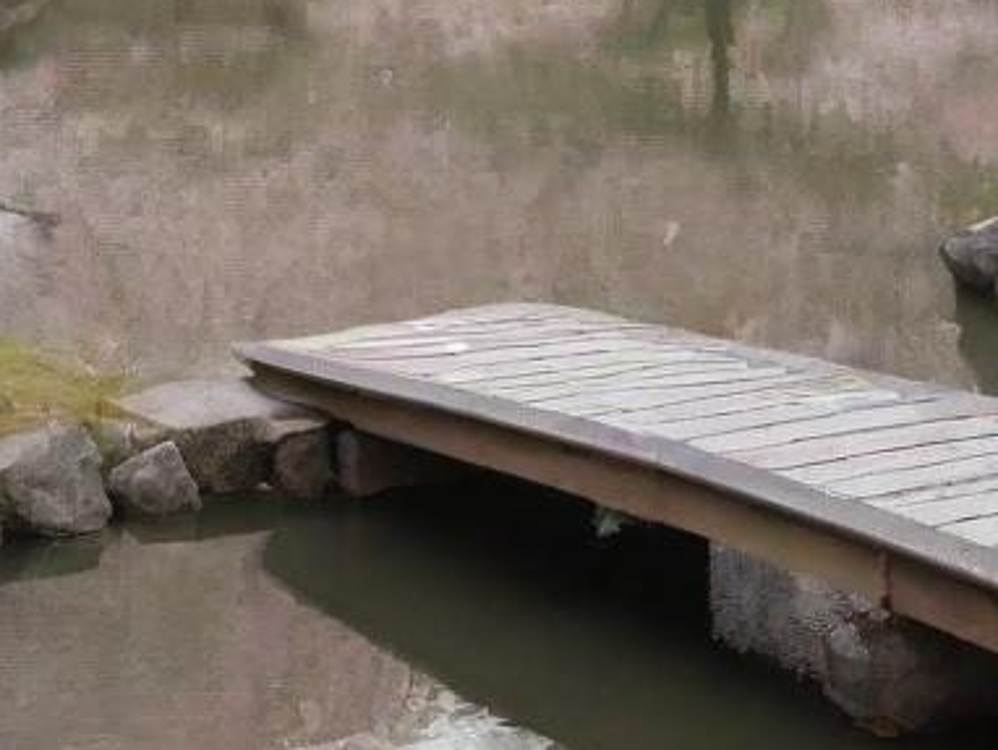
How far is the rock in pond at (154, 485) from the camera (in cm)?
839.8
